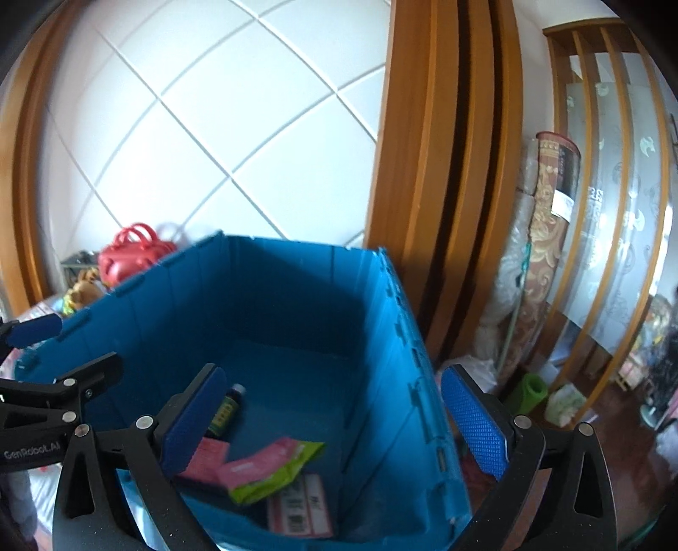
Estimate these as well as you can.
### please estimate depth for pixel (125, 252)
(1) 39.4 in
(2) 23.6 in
2

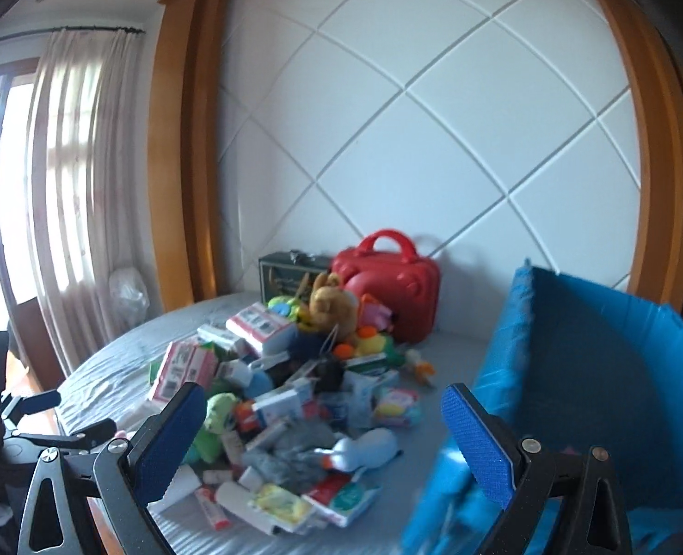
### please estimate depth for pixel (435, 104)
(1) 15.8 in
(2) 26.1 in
2

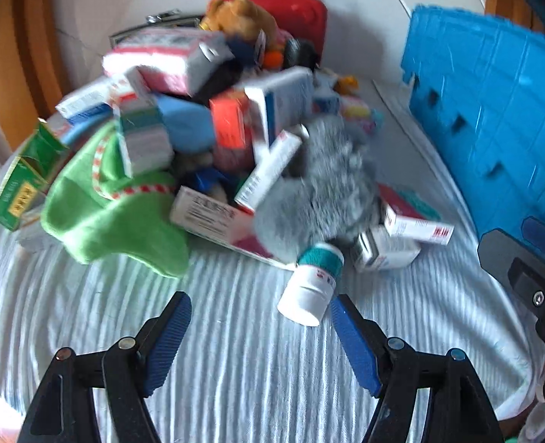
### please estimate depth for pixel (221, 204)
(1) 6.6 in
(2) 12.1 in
1

